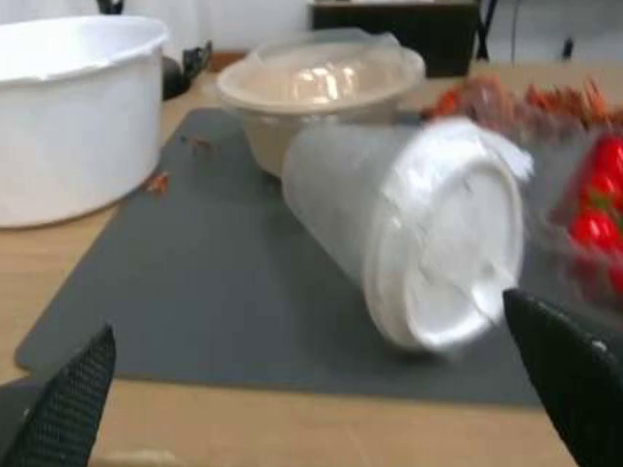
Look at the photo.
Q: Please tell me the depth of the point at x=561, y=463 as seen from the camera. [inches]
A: 8.2 in
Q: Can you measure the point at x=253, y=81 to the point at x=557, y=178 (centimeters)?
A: 23.7 cm
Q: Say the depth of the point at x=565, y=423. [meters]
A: 0.095 m
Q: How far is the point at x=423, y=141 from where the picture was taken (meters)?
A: 0.220 m
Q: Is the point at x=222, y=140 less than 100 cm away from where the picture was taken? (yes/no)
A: yes
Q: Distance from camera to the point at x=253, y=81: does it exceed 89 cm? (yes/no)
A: no
